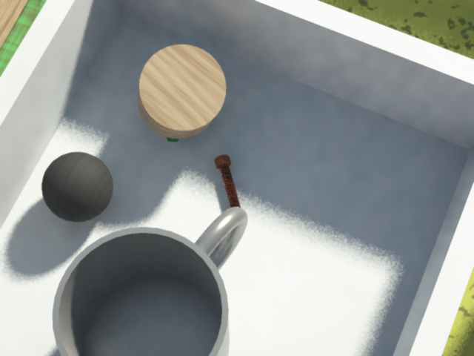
Operator: Range to the bolt @ x=227, y=179?
Robot: approx. 20.1 inches
Operator: Give the depth of the cylinder @ x=181, y=91 relative to the camera.
Robot: approx. 19.0 inches
Operator: is the mug @ x=149, y=293 closer than 40 inches to the camera
Robot: yes
Operator: What's the distance between the point at x=2, y=151 and the point at x=281, y=242?
Robot: approx. 6.4 inches
